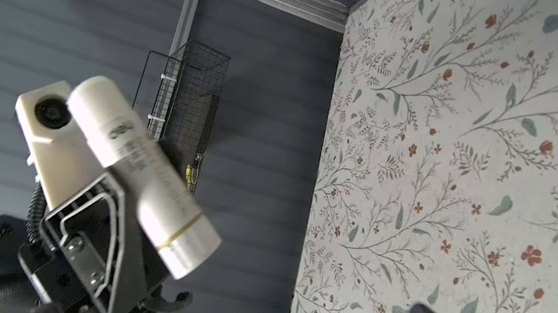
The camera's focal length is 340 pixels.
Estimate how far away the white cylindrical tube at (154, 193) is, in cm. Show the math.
True size ~ 9.0 cm
Opposite edges: (83, 82), (200, 263)
Size in the image = sqrt((200 - 83)**2 + (263 - 82)**2) = 216 px
Distance = focal length * true size / size in the image = 340 * 9.0 / 216 = 14.2 cm
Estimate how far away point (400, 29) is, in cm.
59.4
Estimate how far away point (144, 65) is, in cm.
78.0
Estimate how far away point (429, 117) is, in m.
0.470
